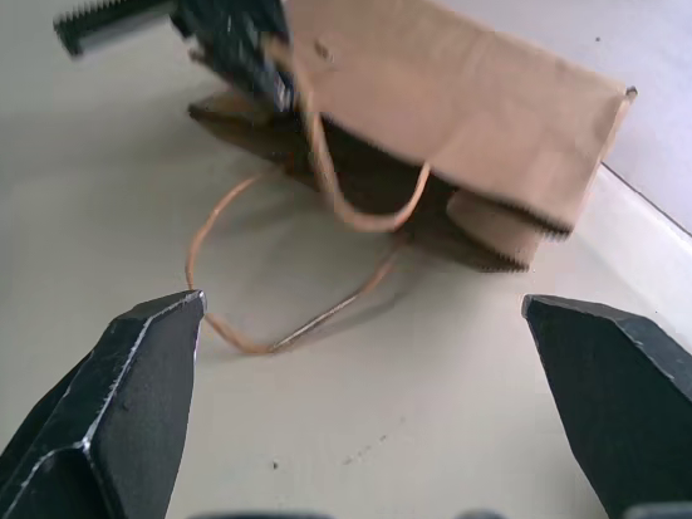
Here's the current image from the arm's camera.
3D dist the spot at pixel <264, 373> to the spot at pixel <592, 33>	350 millimeters
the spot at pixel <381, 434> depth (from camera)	194 millimeters
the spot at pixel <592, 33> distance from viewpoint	373 millimeters
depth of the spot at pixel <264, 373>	208 millimeters
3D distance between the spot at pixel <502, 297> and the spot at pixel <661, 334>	155 millimeters
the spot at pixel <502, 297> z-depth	227 millimeters
